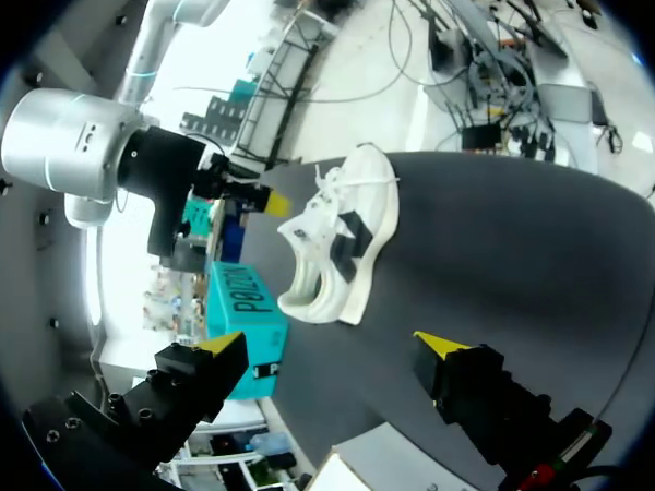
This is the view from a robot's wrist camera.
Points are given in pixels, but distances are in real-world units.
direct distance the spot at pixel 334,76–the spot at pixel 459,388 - 2976 mm
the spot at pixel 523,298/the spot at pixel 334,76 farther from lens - The spot at pixel 334,76
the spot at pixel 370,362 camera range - 318 mm
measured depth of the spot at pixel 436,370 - 69 mm
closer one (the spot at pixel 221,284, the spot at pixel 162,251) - The spot at pixel 162,251
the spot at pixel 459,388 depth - 52 mm
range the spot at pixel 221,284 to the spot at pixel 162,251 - 493 mm
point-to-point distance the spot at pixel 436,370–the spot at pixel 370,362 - 284 mm
